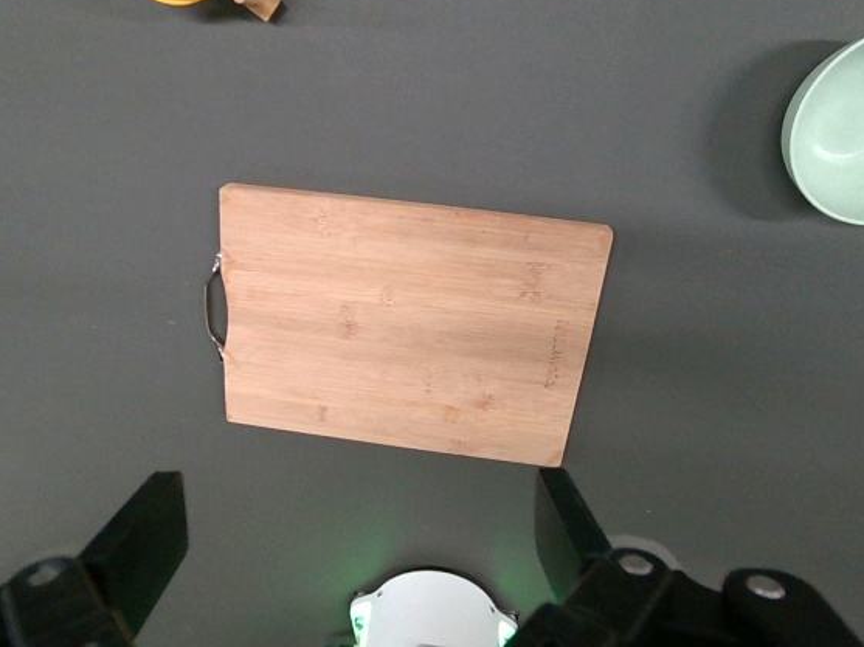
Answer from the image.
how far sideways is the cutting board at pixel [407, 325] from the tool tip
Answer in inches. right by 0.6 in
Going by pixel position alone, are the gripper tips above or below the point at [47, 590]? above
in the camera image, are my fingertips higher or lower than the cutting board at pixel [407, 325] lower
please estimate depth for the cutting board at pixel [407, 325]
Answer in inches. 21.1 in
